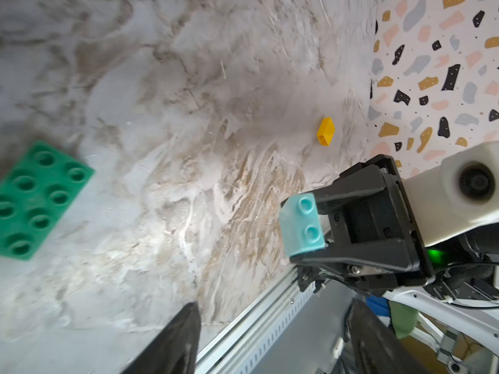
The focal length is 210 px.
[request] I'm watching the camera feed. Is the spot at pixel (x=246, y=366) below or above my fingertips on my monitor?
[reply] In the image, the spot at pixel (x=246, y=366) is below the fingertips.
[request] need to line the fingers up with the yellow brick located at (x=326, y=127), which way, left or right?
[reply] Right.
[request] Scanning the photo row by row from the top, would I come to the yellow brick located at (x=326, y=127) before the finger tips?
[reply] Yes.
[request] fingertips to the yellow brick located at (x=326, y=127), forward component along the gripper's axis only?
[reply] Around 341 millimeters to go.
